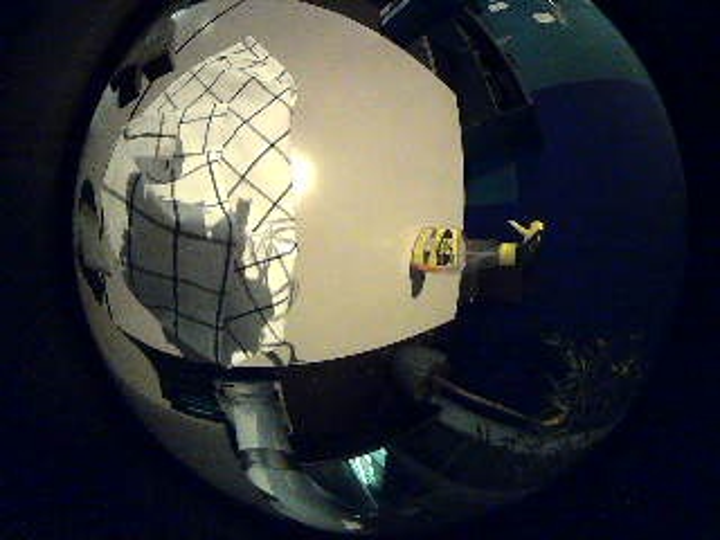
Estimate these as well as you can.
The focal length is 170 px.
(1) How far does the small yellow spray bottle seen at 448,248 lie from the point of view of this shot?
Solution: 28.1 cm
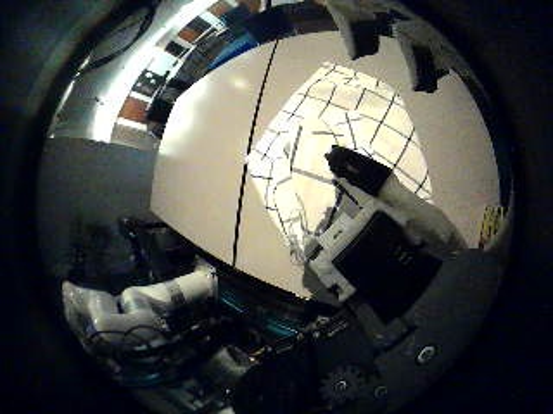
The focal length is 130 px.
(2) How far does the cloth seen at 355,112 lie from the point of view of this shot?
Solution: 18.6 cm
